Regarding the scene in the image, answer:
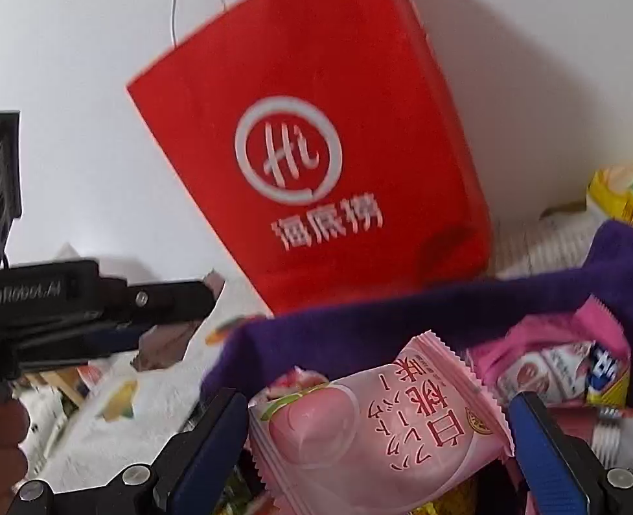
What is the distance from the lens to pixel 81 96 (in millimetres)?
460

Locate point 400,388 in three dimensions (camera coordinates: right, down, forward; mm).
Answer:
(24, 37, 108)

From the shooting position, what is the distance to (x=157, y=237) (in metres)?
0.568

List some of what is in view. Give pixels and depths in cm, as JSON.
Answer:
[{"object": "white wall", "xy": [565, 10], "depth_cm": 24.6}]

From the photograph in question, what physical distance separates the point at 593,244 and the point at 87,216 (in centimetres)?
69.4

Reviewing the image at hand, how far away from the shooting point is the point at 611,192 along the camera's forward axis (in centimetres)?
24.6

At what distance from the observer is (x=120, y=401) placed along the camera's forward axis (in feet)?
1.338

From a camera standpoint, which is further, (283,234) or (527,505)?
(283,234)

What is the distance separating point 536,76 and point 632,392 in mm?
276

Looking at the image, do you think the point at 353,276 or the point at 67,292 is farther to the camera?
the point at 353,276

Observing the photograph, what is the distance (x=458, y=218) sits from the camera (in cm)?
27.8

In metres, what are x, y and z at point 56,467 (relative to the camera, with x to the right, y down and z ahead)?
(-0.321, 0.233, 0.350)

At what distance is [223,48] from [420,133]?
15.0 centimetres

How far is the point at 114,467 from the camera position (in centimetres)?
30.9

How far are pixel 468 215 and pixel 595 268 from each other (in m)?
0.101

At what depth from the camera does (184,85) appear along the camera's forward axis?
276mm

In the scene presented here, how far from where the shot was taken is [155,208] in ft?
1.755
